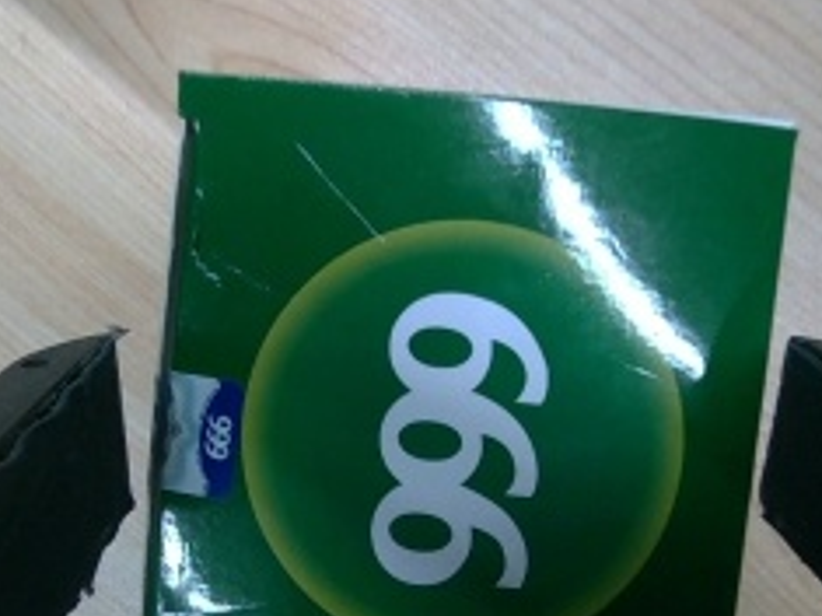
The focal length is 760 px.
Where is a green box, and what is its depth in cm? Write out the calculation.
Position in the image: (466, 320)
Edge pixels: (165, 403), (754, 449)
Size in pixels = √((754 − 165)² + (449 − 403)²) = 591 px
True size ≈ 7.3 cm
Distance = focal length × true size ÷ size in pixels = 760 × 7.3 ÷ 591 = 9.4 cm
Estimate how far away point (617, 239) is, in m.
0.092
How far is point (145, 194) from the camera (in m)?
0.171
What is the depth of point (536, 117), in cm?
9.1
